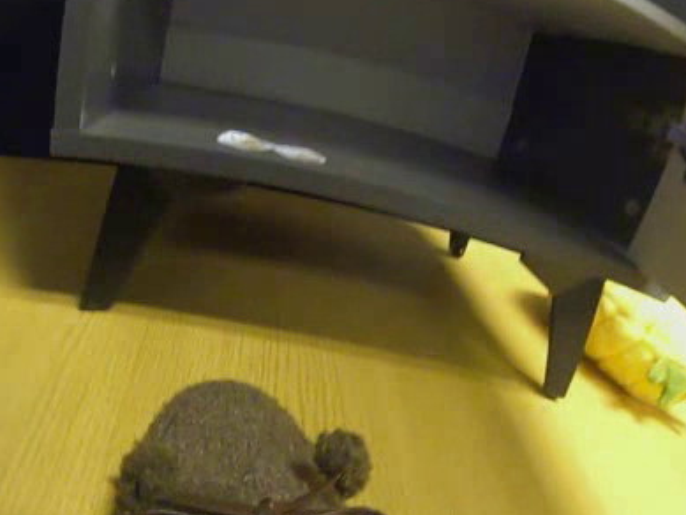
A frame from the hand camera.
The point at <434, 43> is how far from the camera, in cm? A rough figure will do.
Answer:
55 cm
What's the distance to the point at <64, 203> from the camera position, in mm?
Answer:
490 mm
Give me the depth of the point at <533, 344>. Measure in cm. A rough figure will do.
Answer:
47 cm
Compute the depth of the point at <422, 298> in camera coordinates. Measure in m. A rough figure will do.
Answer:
0.48 m
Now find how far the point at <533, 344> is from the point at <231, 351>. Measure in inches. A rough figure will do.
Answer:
10 in
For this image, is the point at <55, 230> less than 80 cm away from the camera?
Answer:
yes
